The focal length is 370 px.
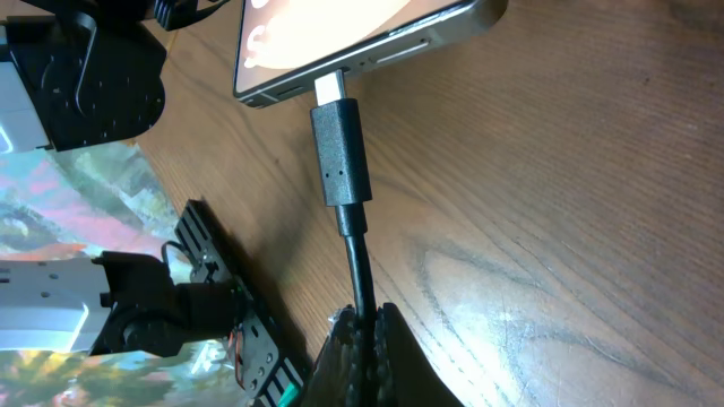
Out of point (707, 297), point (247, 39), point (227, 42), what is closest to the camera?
point (247, 39)

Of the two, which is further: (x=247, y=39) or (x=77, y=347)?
(x=77, y=347)

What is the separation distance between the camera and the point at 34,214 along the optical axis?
2.660 ft

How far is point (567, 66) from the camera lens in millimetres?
264

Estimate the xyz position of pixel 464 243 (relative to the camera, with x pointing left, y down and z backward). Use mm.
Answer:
(-84, 33, -291)

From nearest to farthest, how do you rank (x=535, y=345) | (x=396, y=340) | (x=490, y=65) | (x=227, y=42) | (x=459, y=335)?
(x=396, y=340)
(x=535, y=345)
(x=459, y=335)
(x=490, y=65)
(x=227, y=42)

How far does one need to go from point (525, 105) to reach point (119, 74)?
0.270 metres

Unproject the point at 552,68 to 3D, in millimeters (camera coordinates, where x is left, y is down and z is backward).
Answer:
(-144, -99, -271)

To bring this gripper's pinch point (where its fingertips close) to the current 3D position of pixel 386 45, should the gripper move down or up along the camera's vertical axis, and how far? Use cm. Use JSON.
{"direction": "up", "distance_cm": 6.7}

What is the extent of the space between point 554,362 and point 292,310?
0.261 m

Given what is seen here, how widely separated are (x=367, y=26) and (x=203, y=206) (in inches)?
21.55

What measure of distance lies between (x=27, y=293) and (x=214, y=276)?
21.1 cm

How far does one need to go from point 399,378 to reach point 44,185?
3.310 ft

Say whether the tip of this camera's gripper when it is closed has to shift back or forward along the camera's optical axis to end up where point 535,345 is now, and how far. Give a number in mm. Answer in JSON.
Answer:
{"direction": "forward", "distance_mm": 152}

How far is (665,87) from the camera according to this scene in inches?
8.87

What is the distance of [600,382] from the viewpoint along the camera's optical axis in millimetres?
221

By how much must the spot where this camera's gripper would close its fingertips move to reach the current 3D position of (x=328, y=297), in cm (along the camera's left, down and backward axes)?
(3.0, 6.2, -27.8)

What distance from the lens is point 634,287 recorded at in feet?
0.717

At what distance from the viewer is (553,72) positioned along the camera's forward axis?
0.885ft

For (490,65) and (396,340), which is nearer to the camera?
(396,340)

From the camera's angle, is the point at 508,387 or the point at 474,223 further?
the point at 474,223

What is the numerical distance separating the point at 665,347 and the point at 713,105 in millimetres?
142

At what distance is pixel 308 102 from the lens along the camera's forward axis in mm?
445

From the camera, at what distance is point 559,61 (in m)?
0.268

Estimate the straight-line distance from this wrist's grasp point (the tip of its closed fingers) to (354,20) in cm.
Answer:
7.6

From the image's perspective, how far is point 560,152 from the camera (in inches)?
10.14

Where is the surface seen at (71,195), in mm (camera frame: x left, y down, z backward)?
(657, -16, -833)
